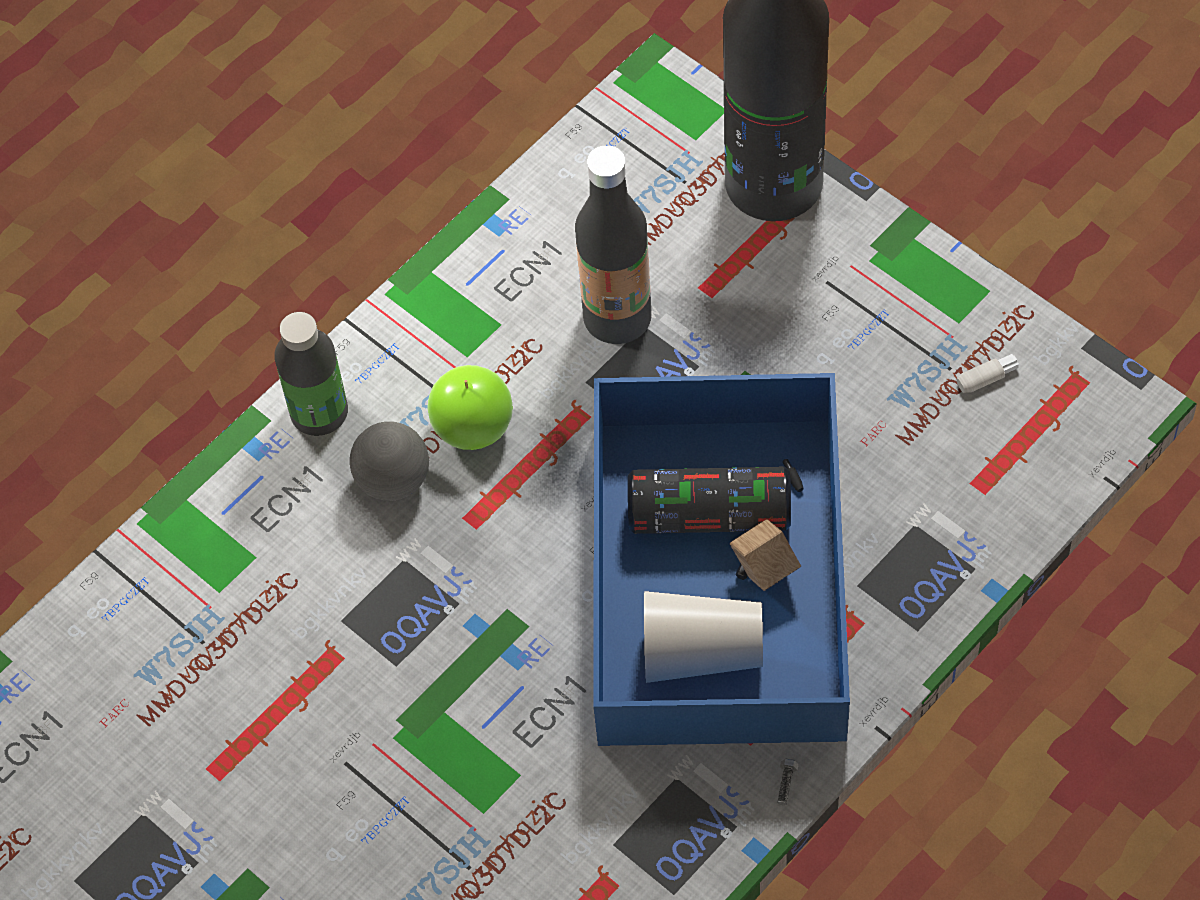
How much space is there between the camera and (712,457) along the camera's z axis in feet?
8.099

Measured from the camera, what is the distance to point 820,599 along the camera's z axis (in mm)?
2397

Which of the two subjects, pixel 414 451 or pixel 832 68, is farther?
pixel 832 68

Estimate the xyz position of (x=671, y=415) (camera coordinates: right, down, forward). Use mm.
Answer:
(61, -29, 2473)

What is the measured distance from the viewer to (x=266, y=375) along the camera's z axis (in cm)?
364.0

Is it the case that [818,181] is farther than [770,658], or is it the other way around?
[818,181]

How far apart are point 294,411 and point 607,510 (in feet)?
0.917

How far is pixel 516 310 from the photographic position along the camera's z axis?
2554mm

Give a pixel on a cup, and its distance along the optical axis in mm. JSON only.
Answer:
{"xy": [700, 636], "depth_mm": 2313}

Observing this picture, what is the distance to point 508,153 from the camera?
3792 mm

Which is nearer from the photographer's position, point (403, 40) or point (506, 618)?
point (506, 618)

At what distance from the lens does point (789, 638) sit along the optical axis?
2.381m

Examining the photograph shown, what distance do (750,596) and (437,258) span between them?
0.436 meters

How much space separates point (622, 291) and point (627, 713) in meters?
0.381

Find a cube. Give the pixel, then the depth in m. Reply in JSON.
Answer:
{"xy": [765, 555], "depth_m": 2.362}

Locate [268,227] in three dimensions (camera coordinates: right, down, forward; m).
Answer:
(-0.426, -0.286, 3.751)

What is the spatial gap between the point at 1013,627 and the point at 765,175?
1054 mm

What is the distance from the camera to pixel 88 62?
3.897 m

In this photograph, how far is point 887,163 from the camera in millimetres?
3757
